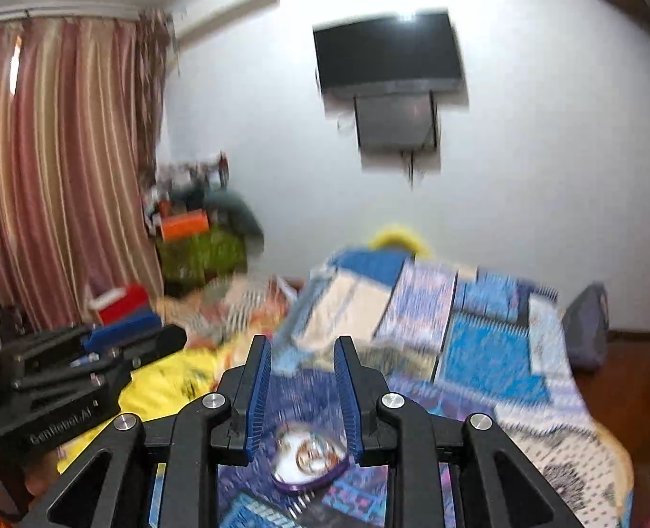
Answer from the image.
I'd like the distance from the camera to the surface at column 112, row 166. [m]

1.477 metres

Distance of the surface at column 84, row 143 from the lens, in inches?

50.2 inches

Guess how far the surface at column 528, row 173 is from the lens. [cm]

113.7 centimetres

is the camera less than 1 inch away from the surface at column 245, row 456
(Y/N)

N

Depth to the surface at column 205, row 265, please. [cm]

161.0 centimetres

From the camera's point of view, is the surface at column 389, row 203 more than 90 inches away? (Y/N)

N

